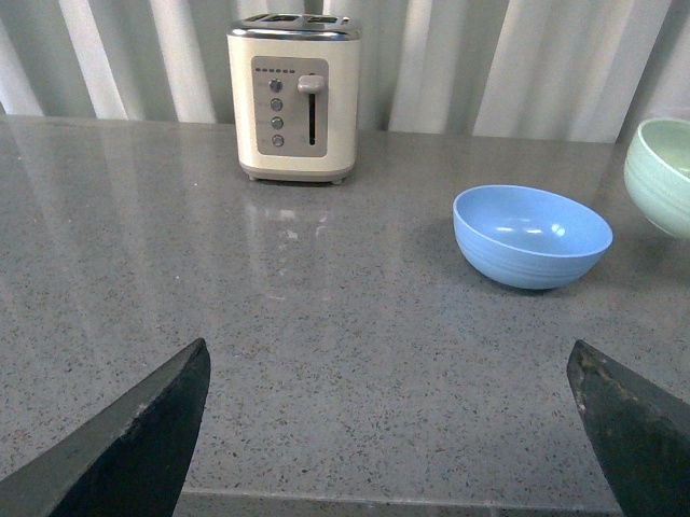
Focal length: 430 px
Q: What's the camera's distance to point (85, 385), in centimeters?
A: 27 centimeters
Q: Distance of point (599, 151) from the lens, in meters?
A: 0.74 meters
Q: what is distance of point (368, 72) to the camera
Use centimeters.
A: 75 centimeters
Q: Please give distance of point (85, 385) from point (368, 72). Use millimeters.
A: 660 millimeters
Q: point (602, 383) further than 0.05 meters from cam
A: yes
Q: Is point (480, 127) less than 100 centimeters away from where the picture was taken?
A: yes
